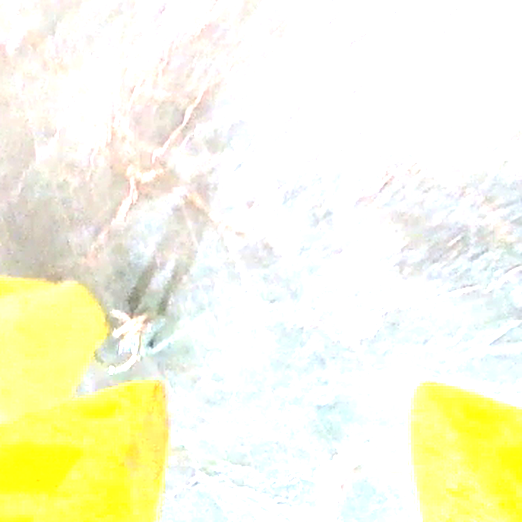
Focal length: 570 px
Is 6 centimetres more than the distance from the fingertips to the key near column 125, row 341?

no

